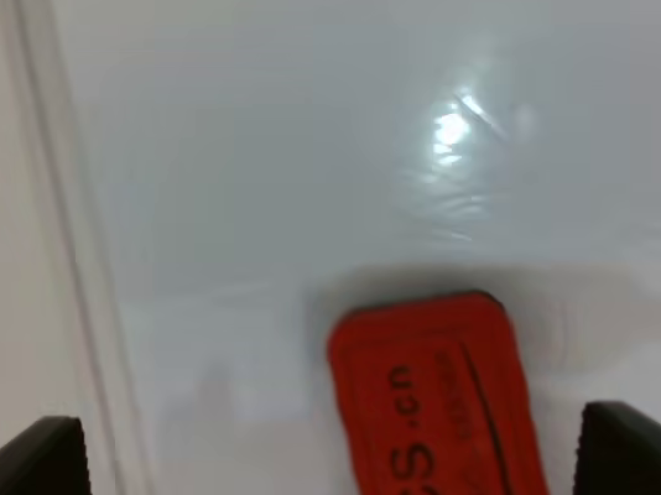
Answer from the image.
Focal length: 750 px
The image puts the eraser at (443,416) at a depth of 0.22 m.
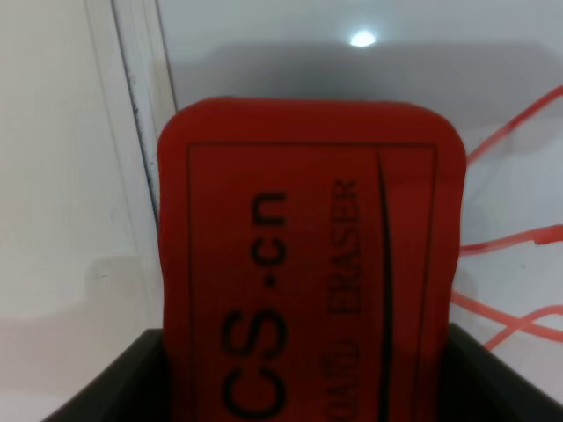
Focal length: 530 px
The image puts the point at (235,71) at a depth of 0.12 m.
